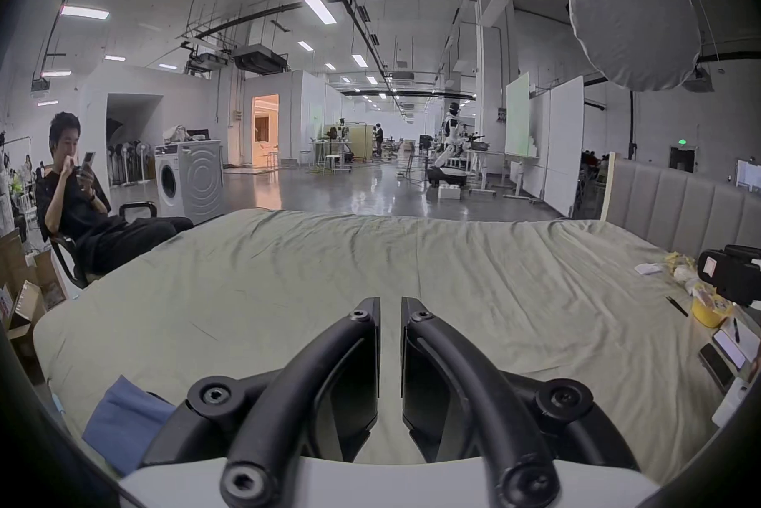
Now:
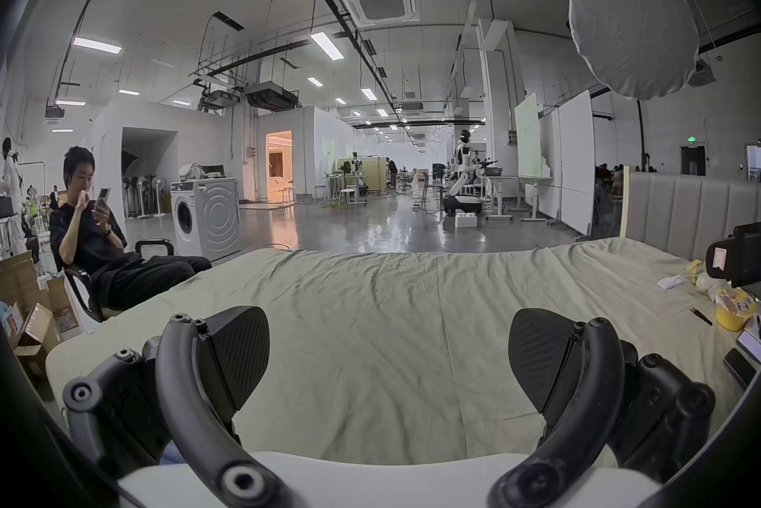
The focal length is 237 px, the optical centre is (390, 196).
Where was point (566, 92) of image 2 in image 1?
[560, 77]
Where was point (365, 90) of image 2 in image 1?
[356, 56]
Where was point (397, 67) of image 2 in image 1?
[391, 35]
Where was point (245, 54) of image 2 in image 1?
[235, 16]
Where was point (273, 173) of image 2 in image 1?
[258, 138]
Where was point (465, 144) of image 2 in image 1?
[454, 117]
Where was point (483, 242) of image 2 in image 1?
[465, 214]
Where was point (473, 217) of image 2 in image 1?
[456, 189]
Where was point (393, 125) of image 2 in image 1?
[382, 94]
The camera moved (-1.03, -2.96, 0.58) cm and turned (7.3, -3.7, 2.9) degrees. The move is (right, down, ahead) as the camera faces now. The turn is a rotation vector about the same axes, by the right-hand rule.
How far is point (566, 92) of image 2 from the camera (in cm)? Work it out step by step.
Same point in image 1: (560, 77)
Lens distortion: too large to triangulate
Estimated depth ≈ 605.3 cm
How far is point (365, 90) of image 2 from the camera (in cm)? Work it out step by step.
Same point in image 1: (356, 56)
Lens distortion: too large to triangulate
Estimated depth ≈ 713.8 cm
